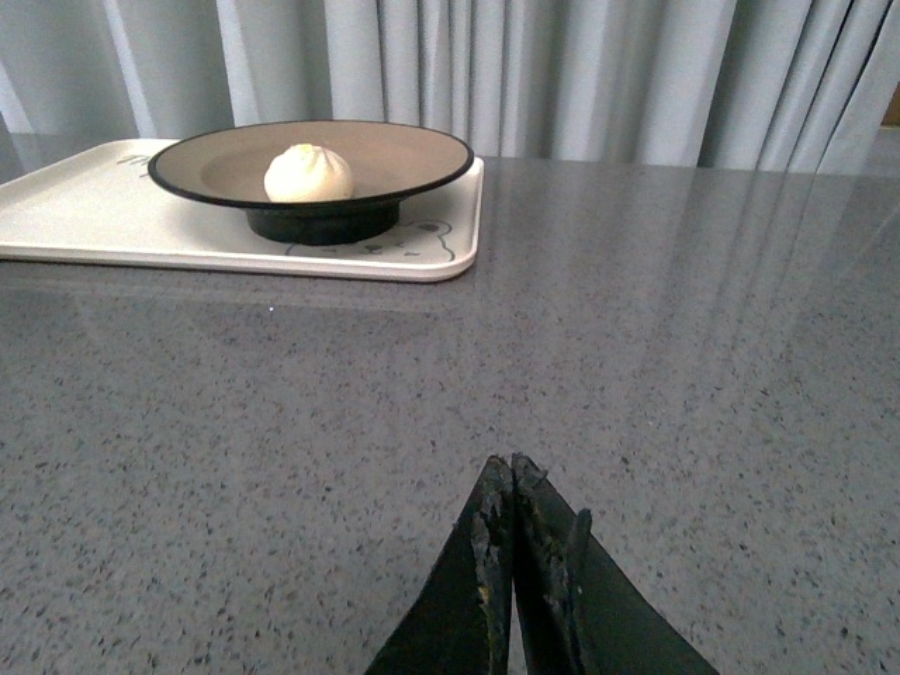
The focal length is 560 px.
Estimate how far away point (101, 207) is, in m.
0.46
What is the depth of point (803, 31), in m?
0.54
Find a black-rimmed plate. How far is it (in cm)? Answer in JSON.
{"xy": [409, 153], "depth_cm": 46.7}
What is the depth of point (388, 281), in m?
0.36
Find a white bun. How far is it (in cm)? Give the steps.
Location: (307, 172)
Opposite edges: (266, 172), (350, 172)
Apparent size = 350 - 266 = 84 px
Actual size ≈ 5.7 cm
Distance from the camera = focal length · actual size / apparent size = 560 · 5.7 / 84 = 38.0 cm
